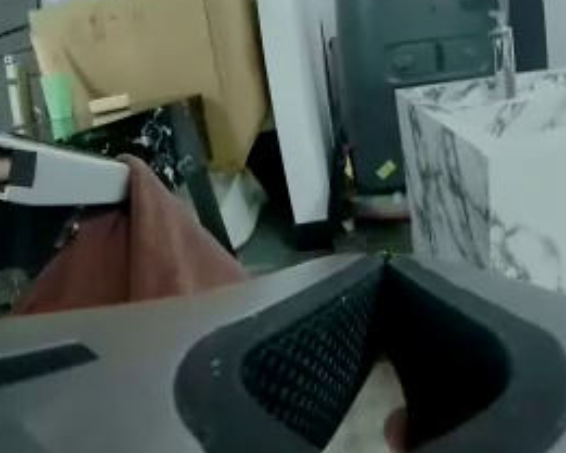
Prompt: Distance of the towel located at (124, 241) from the lens? Reply in plain English.
Response: Relative to the camera, the towel located at (124, 241) sits at a depth of 0.208 m.

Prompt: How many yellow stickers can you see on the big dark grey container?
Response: There is one yellow sticker on it.

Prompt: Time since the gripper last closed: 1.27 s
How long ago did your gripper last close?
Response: 1.27 s ago

Prompt: The point at (512, 16) — depth? Reply in plain English.
Response: From the viewpoint of this photo, the point at (512, 16) is 0.836 m away.

Prompt: What's the depth of the point at (400, 183) in this frame? Reply in plain English.
Response: The distance from the camera to the point at (400, 183) is 1.005 m.

Prompt: What's the camera depth reading for the point at (504, 57)? Reply in plain English.
Response: Judging by eye, the point at (504, 57) is 0.464 m from the camera.

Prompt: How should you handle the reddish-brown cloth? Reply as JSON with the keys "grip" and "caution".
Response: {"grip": "pinch a fold of the fabric between your fingers", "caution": "lift slowly so it doesn't snag"}

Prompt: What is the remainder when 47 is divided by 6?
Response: 5

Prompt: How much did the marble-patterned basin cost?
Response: Can't tell from the photo.

